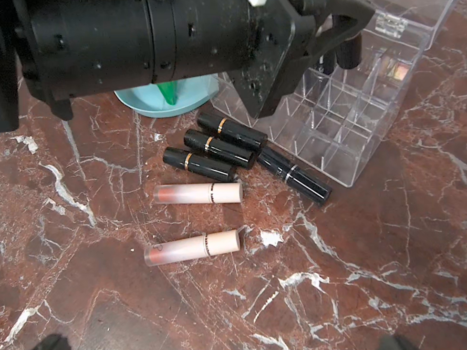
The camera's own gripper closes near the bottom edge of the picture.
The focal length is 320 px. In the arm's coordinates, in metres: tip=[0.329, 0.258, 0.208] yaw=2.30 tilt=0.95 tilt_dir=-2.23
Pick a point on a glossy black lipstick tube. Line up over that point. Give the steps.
Glossy black lipstick tube: at (282, 167)
Going straight down, the gripper lands at: (283, 342)
Offset right in the image ≈ 0.011 m
Offset up in the image ≈ 0.140 m
Image right, in the arm's axes = (cos(yaw), sin(yaw)) = (cos(2.30), sin(2.30)) = (-0.666, 0.746)
Image up, in the arm's axes = (-sin(yaw), cos(yaw)) = (-0.746, -0.666)
Move = offset right × image right + offset up × image up = 0.011 × (-0.666, 0.746) + 0.140 × (-0.746, -0.666) = (-0.112, -0.085) m
Target = tip + move = (0.329, 0.258) + (-0.112, -0.085) = (0.217, 0.173) m
Length of the move = √((-0.112)² + (-0.085)²) = 0.141 m
Lined up already (within 0.02 m)? 0.141 ≥ 0.02, so no
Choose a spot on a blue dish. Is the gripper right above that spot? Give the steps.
Blue dish: at (196, 91)
Going straight down, the gripper lands at: (283, 342)
Offset right in the image ≈ -0.085 m
Offset up in the image ≈ 0.250 m
Image right, in the arm's axes = (cos(yaw), sin(yaw)) = (cos(2.30), sin(2.30)) = (-0.666, 0.746)
Image up, in the arm's axes = (-sin(yaw), cos(yaw)) = (-0.746, -0.666)
Move = offset right × image right + offset up × image up = -0.085 × (-0.666, 0.746) + 0.250 × (-0.746, -0.666) = (-0.130, -0.230) m
Target = tip + move = (0.329, 0.258) + (-0.130, -0.230) = (0.199, 0.028) m
Length of the move = √((-0.130)² + (-0.230)²) = 0.264 m
Lined up (within 0.02 m)? 0.264 ≥ 0.02, so no
